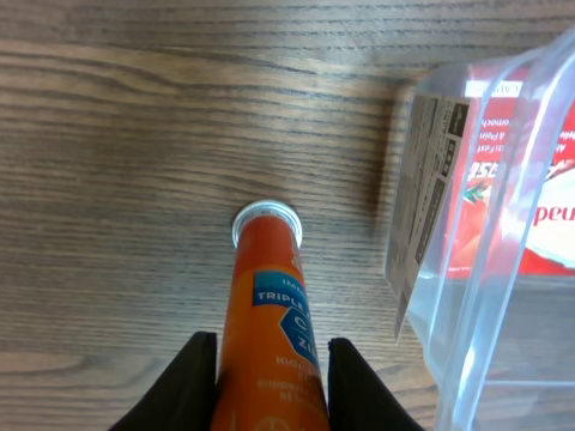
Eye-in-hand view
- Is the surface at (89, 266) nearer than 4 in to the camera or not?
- no
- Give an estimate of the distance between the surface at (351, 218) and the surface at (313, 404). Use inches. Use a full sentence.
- The distance of the surface at (351, 218) from the surface at (313, 404) is about 5.0 in.
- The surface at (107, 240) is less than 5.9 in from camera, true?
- no
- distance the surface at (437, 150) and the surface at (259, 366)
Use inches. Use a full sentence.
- A straight line from the surface at (437, 150) to the surface at (259, 366) would be 3.8 in long.
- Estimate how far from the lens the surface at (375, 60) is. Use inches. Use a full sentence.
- The camera sees the surface at (375, 60) at a depth of 6.8 in.
